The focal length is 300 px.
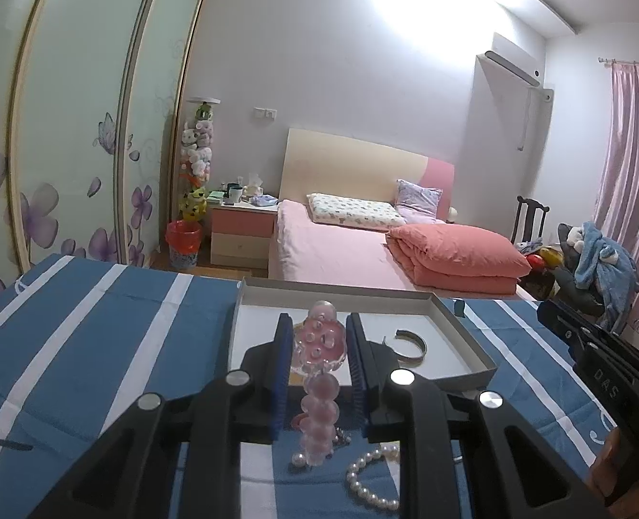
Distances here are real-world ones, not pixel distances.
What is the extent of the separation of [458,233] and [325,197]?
1.050 m

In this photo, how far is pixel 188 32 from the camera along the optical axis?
154.5 centimetres

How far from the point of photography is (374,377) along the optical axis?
0.262 feet

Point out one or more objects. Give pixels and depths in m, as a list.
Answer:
- cuff (410, 345): 0.397 m
- cloth (81, 345): 0.257 m

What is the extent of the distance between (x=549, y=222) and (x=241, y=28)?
3.320 m

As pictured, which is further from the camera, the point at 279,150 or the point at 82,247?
the point at 279,150

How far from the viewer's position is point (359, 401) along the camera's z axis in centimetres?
7.6

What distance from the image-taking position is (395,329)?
430mm

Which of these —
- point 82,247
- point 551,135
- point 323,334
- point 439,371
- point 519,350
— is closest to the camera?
point 323,334

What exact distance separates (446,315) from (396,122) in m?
2.165

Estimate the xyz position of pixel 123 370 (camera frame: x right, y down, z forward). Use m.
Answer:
(-0.213, 0.123, 0.252)

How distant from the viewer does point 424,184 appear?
232.7 centimetres

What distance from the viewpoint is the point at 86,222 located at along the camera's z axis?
100.1cm

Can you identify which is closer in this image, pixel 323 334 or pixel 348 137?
pixel 323 334

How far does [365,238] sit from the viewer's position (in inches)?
69.80

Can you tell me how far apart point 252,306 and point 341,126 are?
206.5 centimetres

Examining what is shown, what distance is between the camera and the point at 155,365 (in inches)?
10.83

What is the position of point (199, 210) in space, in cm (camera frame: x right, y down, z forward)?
(-86.9, -34.8, 199.0)
